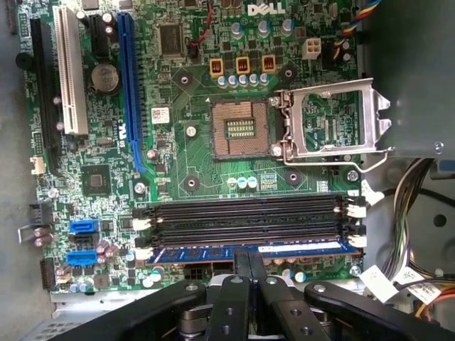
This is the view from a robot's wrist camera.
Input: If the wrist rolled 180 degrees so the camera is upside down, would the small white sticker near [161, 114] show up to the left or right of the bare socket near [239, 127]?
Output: right
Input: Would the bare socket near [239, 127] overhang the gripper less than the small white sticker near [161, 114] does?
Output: no
